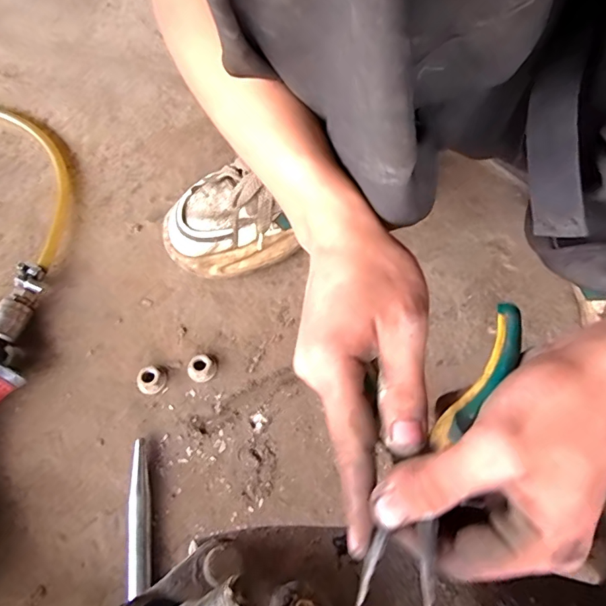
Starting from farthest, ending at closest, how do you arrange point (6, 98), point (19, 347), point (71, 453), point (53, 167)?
point (6, 98) → point (53, 167) → point (19, 347) → point (71, 453)

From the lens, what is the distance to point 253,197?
0.389 m

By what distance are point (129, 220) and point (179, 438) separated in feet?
0.782

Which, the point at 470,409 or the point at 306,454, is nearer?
the point at 470,409

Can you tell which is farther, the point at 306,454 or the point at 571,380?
the point at 306,454

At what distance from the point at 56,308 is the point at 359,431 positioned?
13.76 inches

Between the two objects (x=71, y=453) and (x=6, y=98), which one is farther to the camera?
(x=6, y=98)

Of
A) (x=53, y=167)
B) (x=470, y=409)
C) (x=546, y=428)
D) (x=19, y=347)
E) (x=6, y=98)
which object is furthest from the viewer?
(x=6, y=98)

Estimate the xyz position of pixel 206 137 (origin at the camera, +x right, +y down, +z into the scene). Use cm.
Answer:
(-11.4, -19.5, 53.5)

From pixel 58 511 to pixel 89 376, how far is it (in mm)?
108

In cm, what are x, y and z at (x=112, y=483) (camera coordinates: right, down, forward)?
(-15.2, 14.4, 36.3)

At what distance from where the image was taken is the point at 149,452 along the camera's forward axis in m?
0.373

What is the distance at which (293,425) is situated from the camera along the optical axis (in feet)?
1.259

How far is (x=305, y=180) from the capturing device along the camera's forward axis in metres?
0.254

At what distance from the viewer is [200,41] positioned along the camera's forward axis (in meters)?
0.281

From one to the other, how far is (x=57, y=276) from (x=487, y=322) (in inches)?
16.47

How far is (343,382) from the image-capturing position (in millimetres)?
211

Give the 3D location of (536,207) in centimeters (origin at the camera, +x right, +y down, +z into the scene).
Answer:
(12.2, -5.0, 23.6)

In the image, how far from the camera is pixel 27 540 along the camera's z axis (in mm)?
348

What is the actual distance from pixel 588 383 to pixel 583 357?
0.039 ft

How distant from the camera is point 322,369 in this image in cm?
21.6

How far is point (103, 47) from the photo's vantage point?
620 millimetres

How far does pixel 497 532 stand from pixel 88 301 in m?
0.392
